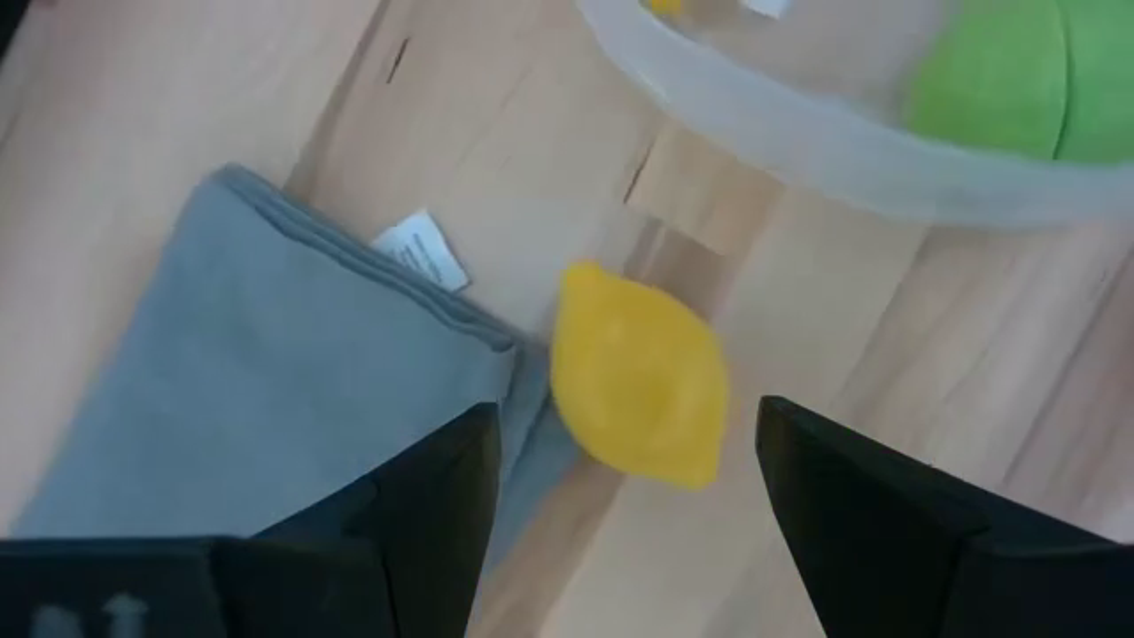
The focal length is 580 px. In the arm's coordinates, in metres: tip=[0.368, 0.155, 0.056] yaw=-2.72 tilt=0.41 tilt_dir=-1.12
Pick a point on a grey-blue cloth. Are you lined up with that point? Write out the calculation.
Grey-blue cloth: pixel (302, 357)
Going straight down, the gripper lands at: (618, 414)
Gap right in the picture ≈ -0.087 m
Gap up in the picture ≈ 0.014 m
Picture right, in the arm's axes = (cos(yaw), sin(yaw)) = (cos(-2.72), sin(-2.72)) = (-0.912, -0.409)
Picture up, in the arm's axes = (-sin(yaw), cos(yaw)) = (0.409, -0.912)
Move = gap right × picture right + gap up × picture up = -0.087 × (-0.912, -0.409) + 0.014 × (0.409, -0.912) = (0.085, 0.023) m
Goal = tip + move = (0.368, 0.155) + (0.085, 0.023) = (0.453, 0.178) m
Distance to move = √(0.085² + 0.023²) = 0.088 m
Lined up (within 0.02 m)? 0.088 ≥ 0.02, so no
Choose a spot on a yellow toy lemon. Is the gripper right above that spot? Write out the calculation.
Yellow toy lemon: pixel (640, 374)
Going straight down, the gripper lands at: (618, 414)
Gap right in the picture ≈ 0.005 m
Gap up in the picture ≈ 0.009 m
Picture right, in the arm's axes = (cos(yaw), sin(yaw)) = (cos(-2.72), sin(-2.72)) = (-0.912, -0.409)
Picture up, in the arm's axes = (-sin(yaw), cos(yaw)) = (0.409, -0.912)
Move = gap right × picture right + gap up × picture up = 0.005 × (-0.912, -0.409) + 0.009 × (0.409, -0.912) = (-0.001, -0.010) m
Goal = tip + move = (0.368, 0.155) + (-0.001, -0.010) = (0.367, 0.145) m
Distance to move = √((-0.001)² + (-0.010)²) = 0.010 m
Lined up (within 0.02 m)? 0.010 < 0.02, so yes
